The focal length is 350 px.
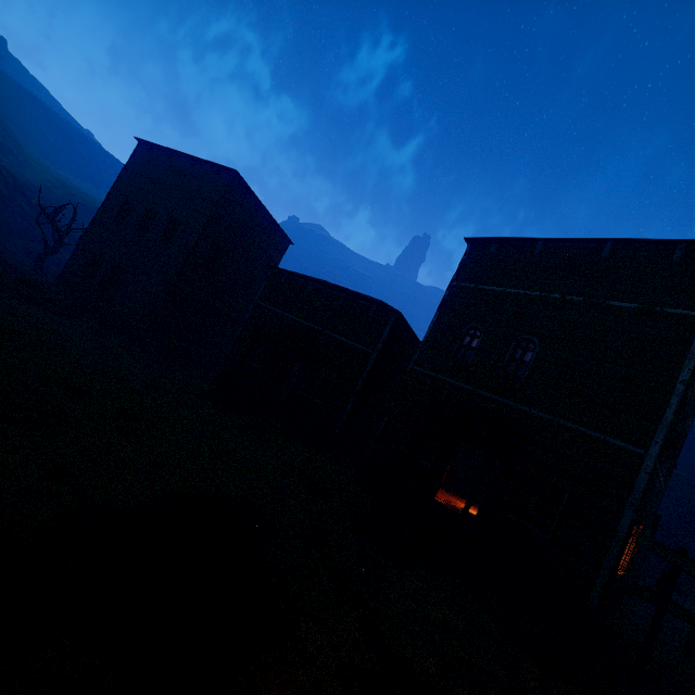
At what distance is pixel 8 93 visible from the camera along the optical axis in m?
67.3

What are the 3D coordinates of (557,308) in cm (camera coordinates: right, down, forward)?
(705, -129, 1166)

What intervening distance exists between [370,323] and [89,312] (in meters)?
16.8

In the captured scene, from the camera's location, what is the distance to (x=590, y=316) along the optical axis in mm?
10914

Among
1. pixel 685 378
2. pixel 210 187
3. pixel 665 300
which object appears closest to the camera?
pixel 685 378

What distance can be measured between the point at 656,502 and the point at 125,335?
25.5m

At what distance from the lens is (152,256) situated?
1998 cm

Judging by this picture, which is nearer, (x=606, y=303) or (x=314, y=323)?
(x=606, y=303)

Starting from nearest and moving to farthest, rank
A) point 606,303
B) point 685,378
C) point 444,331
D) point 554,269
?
point 685,378, point 606,303, point 554,269, point 444,331

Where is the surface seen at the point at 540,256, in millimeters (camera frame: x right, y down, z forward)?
(7094, -3337, 12789)

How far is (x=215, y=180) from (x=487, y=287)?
16306 millimetres

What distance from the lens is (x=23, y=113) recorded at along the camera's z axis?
69312 millimetres

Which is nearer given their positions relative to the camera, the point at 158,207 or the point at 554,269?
the point at 554,269

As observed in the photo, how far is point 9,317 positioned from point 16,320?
0.82 feet

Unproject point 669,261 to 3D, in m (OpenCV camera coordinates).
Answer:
(9.39, -2.52, 10.13)

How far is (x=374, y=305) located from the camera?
16203mm

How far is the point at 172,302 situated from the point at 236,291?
5.14 metres

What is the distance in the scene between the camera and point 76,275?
2111cm

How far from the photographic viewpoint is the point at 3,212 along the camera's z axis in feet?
108

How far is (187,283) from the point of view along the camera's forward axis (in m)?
19.8

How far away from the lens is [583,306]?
11.2m

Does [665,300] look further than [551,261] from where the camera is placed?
No

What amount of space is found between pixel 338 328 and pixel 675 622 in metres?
20.7
